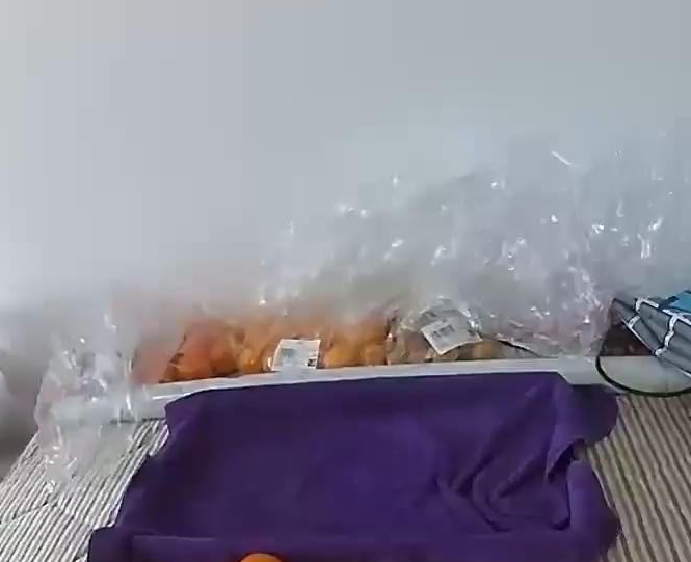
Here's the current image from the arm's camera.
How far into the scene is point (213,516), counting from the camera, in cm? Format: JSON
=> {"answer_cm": 46.8}
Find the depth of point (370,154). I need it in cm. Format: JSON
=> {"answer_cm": 69.4}
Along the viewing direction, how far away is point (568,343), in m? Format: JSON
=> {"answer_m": 0.541}
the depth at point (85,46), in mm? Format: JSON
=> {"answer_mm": 697}
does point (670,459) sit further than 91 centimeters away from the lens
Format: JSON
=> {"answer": false}
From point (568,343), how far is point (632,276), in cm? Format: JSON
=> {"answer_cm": 10.5}
